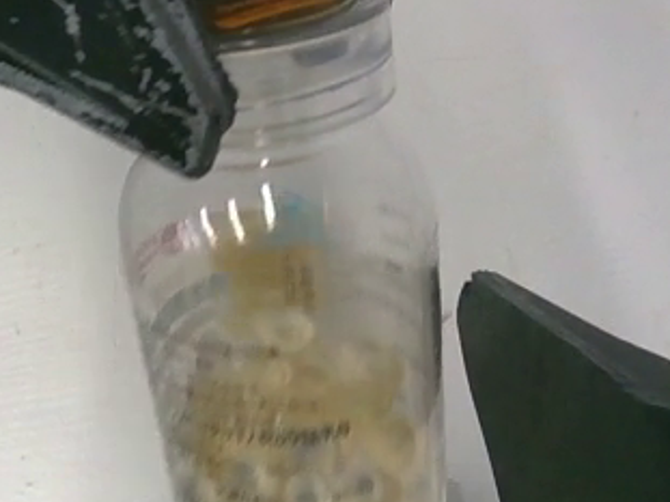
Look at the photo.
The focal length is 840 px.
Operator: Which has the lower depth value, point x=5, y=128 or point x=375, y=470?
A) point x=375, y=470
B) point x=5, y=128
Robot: A
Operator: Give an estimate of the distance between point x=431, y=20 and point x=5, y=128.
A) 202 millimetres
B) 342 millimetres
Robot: A
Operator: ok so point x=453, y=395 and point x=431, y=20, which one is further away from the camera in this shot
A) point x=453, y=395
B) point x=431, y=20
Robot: B
